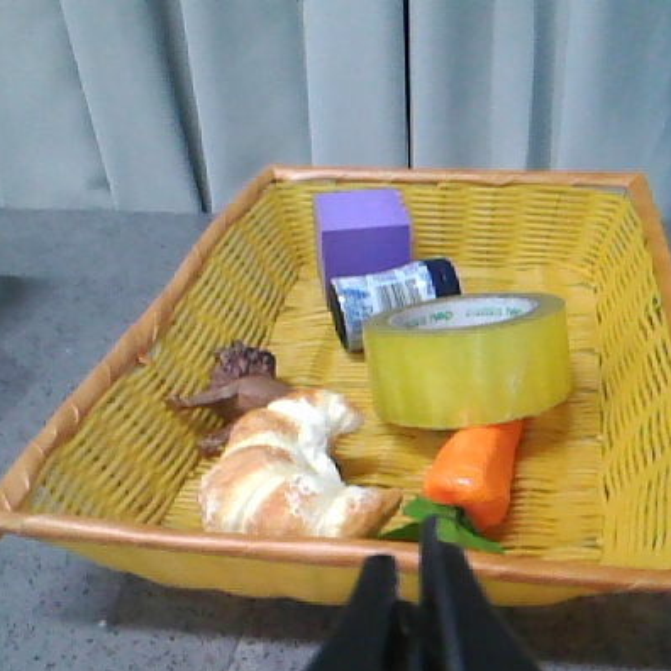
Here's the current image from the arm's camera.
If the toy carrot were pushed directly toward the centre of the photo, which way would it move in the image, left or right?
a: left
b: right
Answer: a
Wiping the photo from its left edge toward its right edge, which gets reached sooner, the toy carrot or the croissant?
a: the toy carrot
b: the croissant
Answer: b
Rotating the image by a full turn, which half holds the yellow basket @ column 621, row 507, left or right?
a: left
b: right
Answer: b
